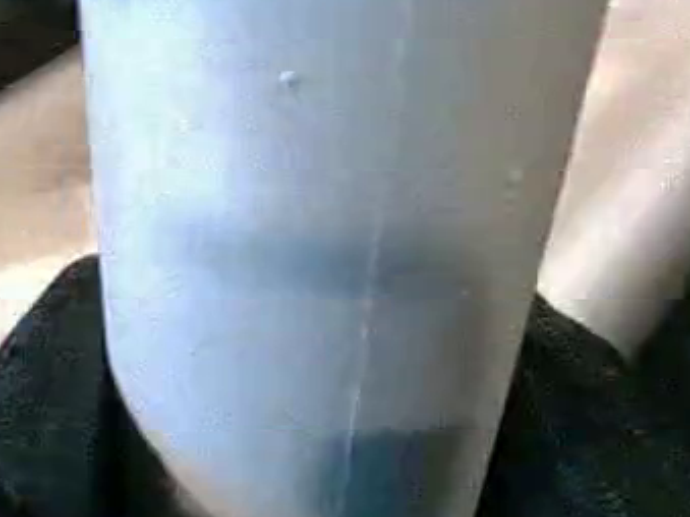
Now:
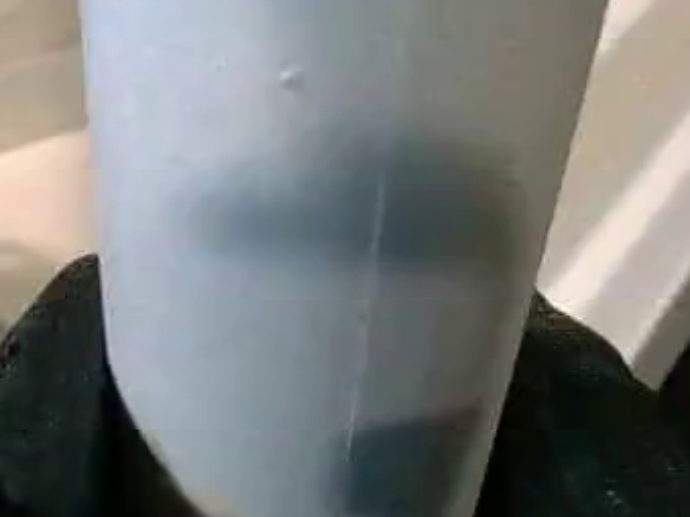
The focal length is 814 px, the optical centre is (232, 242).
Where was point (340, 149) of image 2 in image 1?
moved
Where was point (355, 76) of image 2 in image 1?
moved
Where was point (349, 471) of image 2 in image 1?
moved
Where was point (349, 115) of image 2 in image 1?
moved
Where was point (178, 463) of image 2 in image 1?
moved
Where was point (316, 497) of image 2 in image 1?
moved
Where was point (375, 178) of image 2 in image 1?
moved
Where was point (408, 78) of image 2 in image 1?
moved
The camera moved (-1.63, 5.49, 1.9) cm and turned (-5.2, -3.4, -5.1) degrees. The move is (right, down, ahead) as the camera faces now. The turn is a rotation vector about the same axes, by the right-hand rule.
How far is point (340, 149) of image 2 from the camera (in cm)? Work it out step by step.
Same point in image 1: it moved, so can't triangulate
Estimated depth ≈ 6.2 cm
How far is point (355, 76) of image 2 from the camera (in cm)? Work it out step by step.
Same point in image 1: it moved, so can't triangulate
Estimated depth ≈ 6.0 cm
